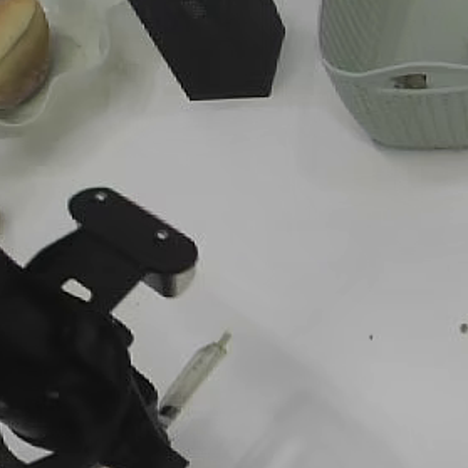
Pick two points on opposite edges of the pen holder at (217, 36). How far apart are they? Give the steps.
Real size: about 10.7 cm
Opposite edges: (151, 36), (281, 19)
Size in pixels = sqrt((281 - 151)^2 + (36 - 19)^2) = 131 px
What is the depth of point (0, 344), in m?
0.310
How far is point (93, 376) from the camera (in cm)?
34.2
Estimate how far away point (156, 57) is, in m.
0.707
